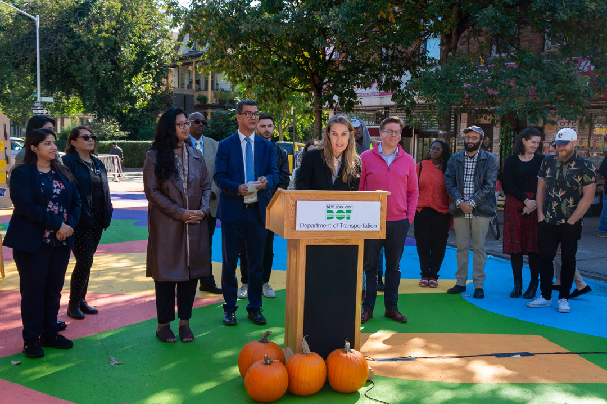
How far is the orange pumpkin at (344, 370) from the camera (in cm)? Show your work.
Endpoints: (347, 340), (347, 393)
Physical size ≈ 36.6 cm
Apparent size = 393 - 340 = 53 px
Focal length ≈ 540 px
Depth = focal length · physical size / apparent size = 540 · 36.6 / 53 = 372.9 cm
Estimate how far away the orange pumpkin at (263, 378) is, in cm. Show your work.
Endpoints: (266, 354), (266, 402)
Physical size ≈ 32.0 cm
Apparent size = 402 - 354 = 48 px
Depth = focal length · physical size / apparent size = 540 · 32.0 / 48 = 360.0 cm
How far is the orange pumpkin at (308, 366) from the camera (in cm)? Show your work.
Endpoints: (304, 336), (304, 396)
Physical size ≈ 40.9 cm
Apparent size = 396 - 336 = 60 px
Depth = focal length · physical size / apparent size = 540 · 40.9 / 60 = 368.1 cm
